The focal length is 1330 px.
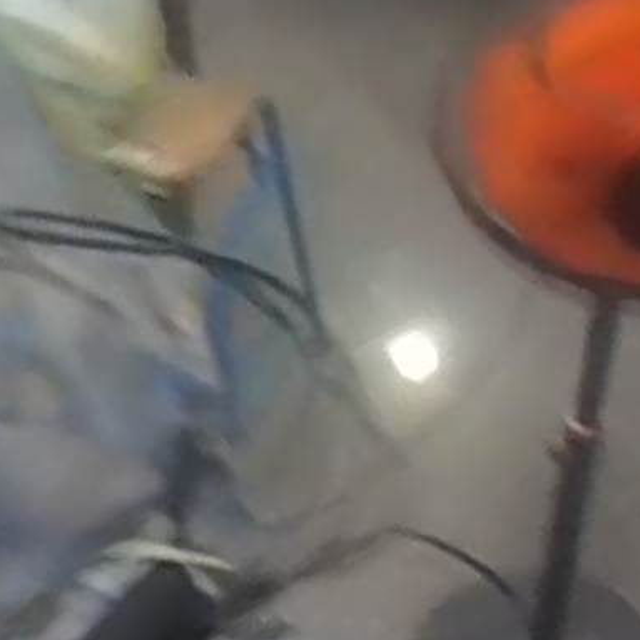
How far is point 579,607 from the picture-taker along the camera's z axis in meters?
1.506

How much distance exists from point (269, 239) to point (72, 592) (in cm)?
118.8

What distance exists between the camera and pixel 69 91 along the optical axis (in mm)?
708

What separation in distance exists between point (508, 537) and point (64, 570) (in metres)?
1.007

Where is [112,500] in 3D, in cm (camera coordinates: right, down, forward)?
(-11.5, 10.1, 75.5)

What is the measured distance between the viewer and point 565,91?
2.794 feet

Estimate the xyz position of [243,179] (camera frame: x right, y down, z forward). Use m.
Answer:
(-0.102, -0.189, 1.852)

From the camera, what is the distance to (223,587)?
33.46 inches

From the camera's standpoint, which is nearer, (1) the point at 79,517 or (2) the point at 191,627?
(1) the point at 79,517

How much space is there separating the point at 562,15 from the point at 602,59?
1.48 inches

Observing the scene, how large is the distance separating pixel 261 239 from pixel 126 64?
46.26 inches

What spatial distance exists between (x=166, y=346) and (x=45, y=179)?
0.406 feet

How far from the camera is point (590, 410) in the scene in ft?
4.253

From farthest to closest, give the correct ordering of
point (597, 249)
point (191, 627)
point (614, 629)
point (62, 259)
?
1. point (614, 629)
2. point (597, 249)
3. point (191, 627)
4. point (62, 259)

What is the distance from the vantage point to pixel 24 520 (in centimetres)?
71.2

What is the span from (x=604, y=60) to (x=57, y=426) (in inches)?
15.63

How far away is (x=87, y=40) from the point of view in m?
0.702

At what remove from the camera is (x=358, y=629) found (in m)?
1.554

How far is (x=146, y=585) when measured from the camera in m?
0.784

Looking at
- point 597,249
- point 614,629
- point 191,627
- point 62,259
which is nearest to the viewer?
point 62,259

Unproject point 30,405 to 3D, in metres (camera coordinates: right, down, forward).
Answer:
(-0.145, 0.044, 0.694)

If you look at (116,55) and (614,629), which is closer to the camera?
(116,55)

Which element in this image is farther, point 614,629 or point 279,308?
point 614,629
